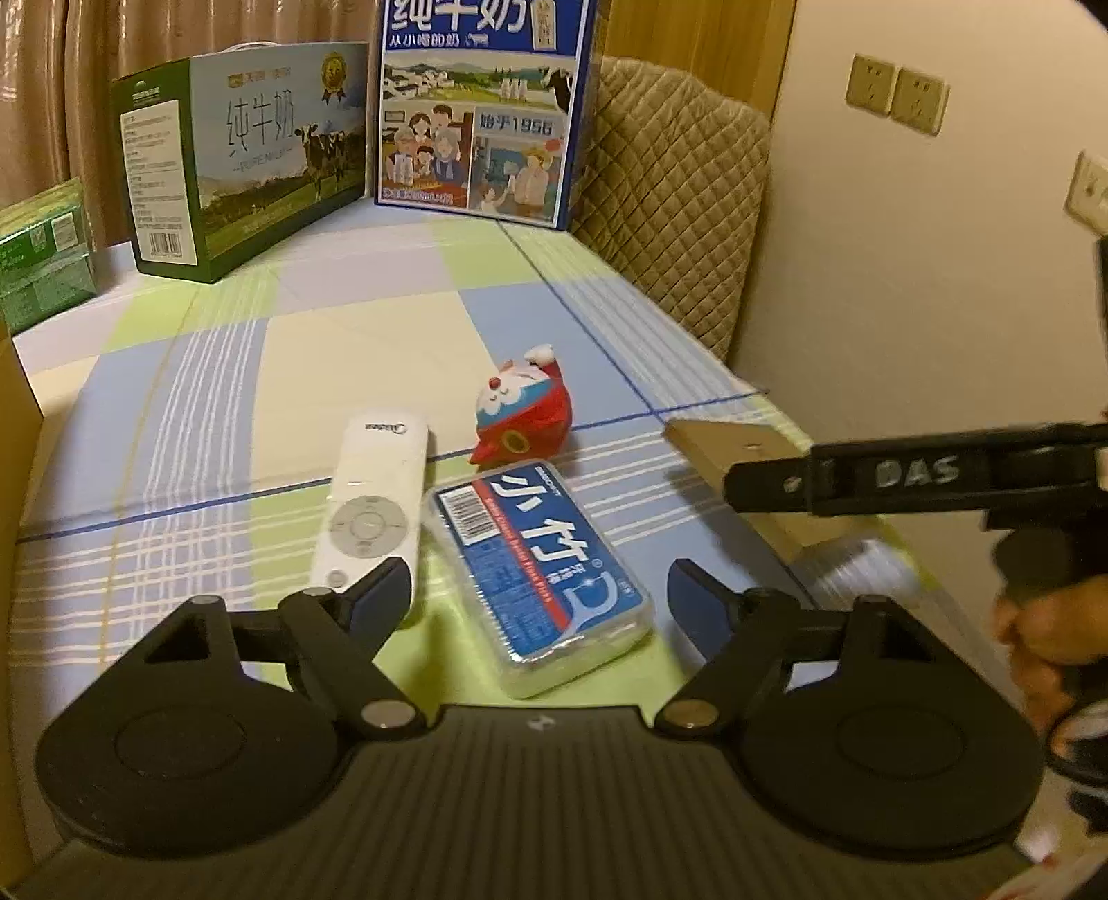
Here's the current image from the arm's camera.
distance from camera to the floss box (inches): 7
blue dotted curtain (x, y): No blue dotted curtain in this image
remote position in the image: (x=371, y=513)
